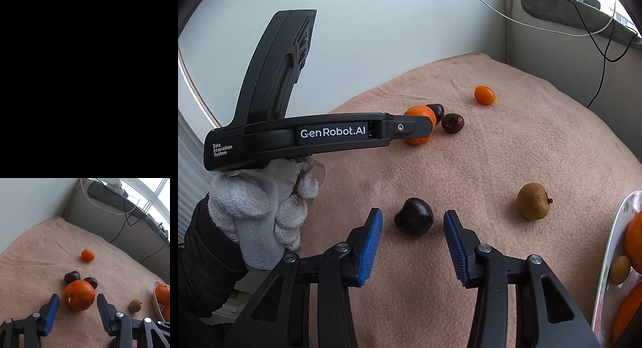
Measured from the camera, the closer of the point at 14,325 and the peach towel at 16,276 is the point at 14,325.
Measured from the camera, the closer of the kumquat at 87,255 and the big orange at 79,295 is the big orange.
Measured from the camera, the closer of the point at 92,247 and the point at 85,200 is the point at 92,247.
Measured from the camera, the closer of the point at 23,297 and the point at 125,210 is the point at 23,297.
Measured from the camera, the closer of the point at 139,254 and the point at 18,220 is the point at 18,220.
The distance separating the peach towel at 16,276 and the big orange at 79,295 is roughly 9.2 cm.
